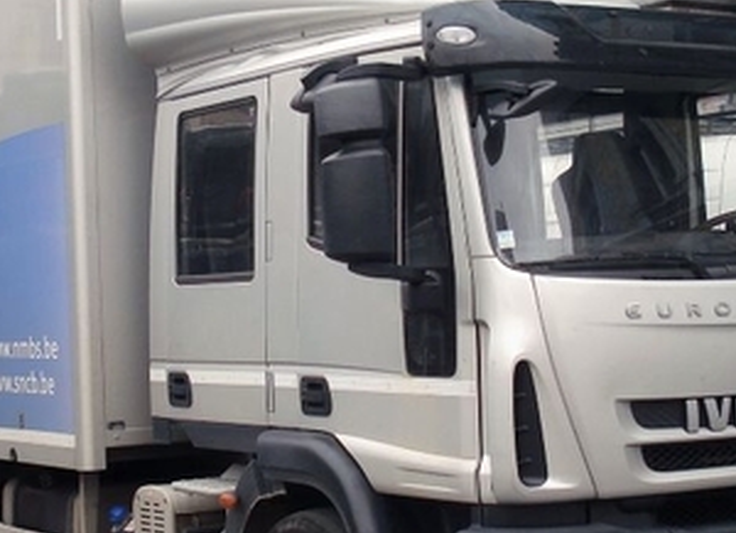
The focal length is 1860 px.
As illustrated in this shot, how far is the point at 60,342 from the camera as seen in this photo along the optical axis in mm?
8346

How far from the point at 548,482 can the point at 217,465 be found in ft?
7.91

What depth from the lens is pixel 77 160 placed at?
819cm

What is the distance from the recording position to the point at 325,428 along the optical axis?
7067 mm

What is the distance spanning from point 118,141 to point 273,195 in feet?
3.89

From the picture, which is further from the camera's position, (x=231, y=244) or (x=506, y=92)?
(x=231, y=244)

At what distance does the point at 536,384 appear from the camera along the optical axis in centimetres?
631

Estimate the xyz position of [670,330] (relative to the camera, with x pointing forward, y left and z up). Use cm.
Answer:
(643, -104, -22)

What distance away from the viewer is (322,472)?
6934mm

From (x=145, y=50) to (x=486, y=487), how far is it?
2.91 meters

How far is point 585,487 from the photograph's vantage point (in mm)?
6304

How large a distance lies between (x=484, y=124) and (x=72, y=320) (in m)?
2.54

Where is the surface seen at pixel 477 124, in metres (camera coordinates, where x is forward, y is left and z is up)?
(6.51, -0.38, 0.50)

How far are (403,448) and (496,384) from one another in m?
0.51

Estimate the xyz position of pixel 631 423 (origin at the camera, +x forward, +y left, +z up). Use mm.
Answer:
(6385, -902, -537)

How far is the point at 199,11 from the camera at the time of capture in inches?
310

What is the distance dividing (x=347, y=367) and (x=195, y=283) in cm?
120

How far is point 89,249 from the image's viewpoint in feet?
27.0

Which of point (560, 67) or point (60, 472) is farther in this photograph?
point (60, 472)

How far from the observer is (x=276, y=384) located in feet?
24.2

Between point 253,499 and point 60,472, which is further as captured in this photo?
point 60,472
